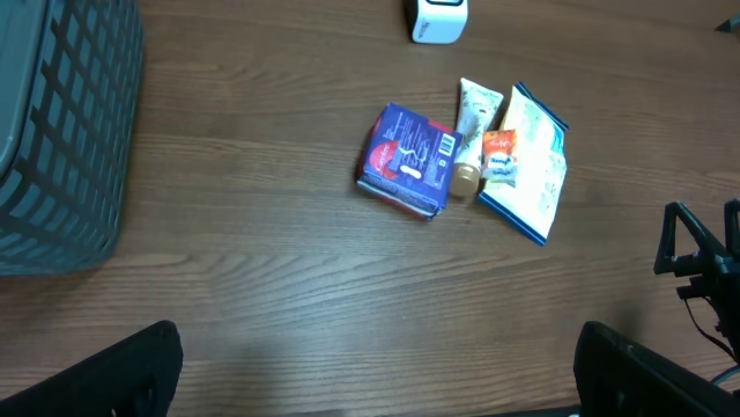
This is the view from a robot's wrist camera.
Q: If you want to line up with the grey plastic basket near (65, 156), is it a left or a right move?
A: The grey plastic basket near (65, 156)? left.
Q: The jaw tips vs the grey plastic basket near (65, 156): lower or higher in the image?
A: The jaw tips are lower in the image.
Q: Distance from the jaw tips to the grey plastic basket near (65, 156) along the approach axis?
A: 20.6 centimetres.
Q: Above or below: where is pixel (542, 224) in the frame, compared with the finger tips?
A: In the frame, pixel (542, 224) is above the finger tips.
